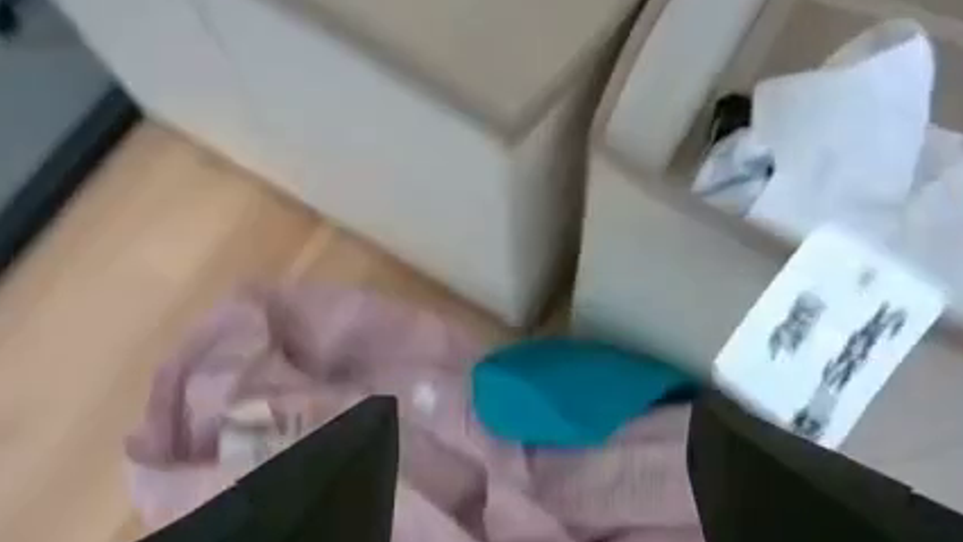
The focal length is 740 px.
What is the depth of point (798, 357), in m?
0.189
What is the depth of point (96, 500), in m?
0.385
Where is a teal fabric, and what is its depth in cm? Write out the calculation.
Location: (563, 388)
Endpoints: (471, 387), (663, 399)
Size in pixels = sqrt((663 - 471)^2 + (399 - 387)^2) = 192 px
Actual size ≈ 7.8 cm
Depth = focal length * actual size / size in pixels = 740 * 7.8 / 192 = 30.1 cm
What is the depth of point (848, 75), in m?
0.361
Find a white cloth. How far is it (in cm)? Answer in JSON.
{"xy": [880, 173], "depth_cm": 32.8}
